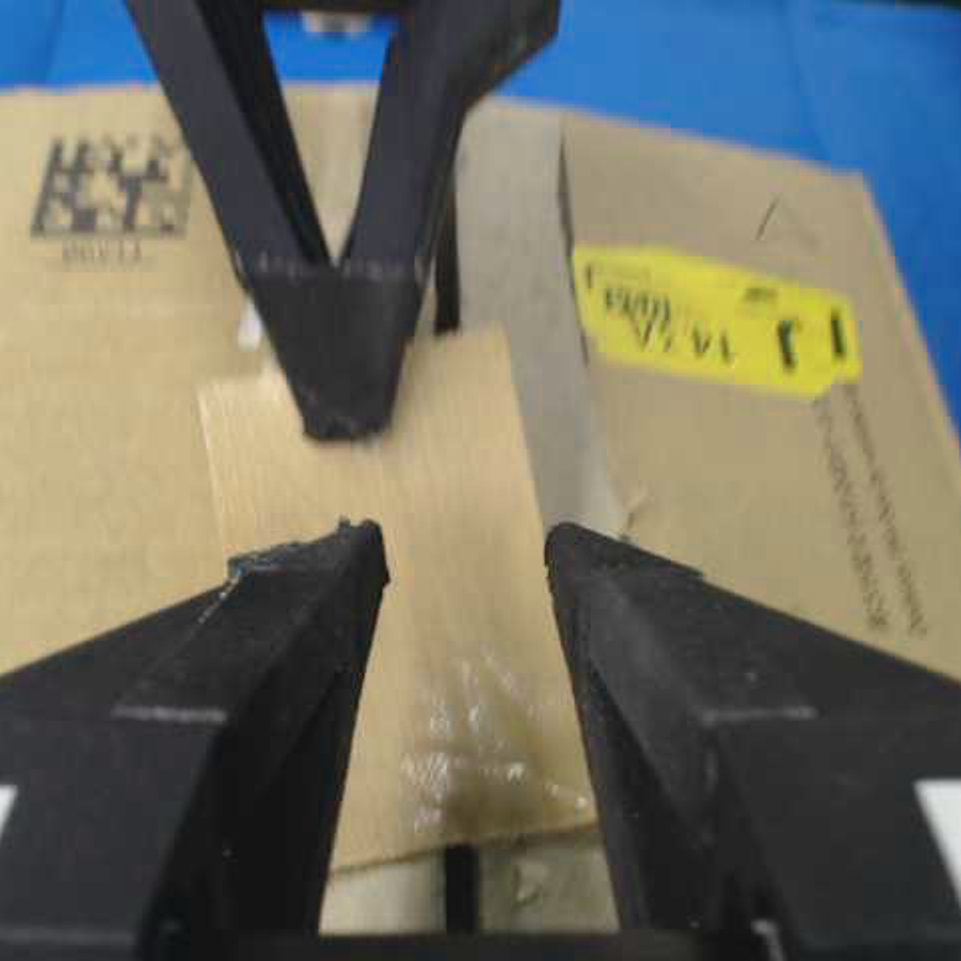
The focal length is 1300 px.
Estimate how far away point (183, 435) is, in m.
0.224
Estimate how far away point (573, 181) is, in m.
0.281
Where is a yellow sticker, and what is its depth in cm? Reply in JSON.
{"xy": [707, 323], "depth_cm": 26.2}
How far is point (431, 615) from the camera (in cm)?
19.9
